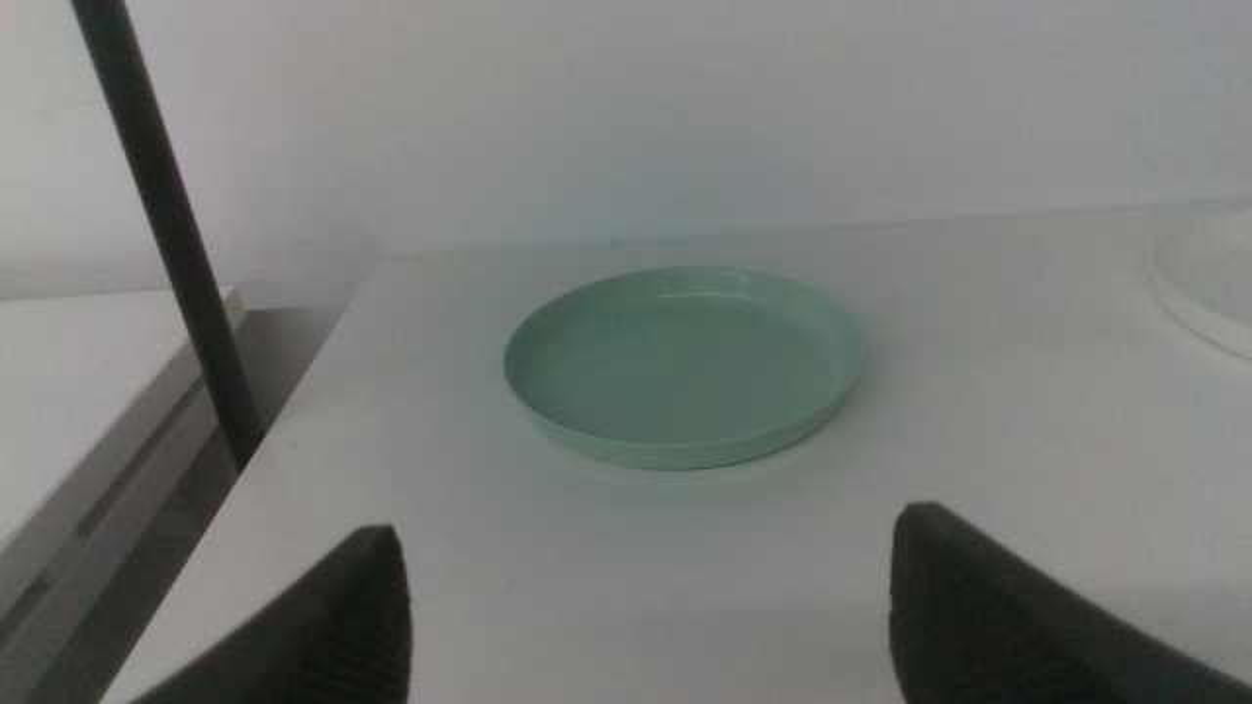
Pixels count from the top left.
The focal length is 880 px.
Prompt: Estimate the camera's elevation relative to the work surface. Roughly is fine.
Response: 246 millimetres.

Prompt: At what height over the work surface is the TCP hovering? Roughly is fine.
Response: 161 millimetres.

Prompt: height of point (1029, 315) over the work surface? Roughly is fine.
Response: 0 millimetres.

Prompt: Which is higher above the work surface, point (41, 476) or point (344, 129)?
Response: Point (344, 129).

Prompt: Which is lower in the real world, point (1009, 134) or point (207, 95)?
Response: Point (1009, 134).

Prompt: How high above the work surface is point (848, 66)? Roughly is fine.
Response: 115 millimetres.

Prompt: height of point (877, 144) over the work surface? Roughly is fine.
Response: 60 millimetres.

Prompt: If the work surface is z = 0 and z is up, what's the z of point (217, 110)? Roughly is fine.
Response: 117 millimetres.

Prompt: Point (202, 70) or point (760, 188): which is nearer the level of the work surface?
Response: Point (760, 188).

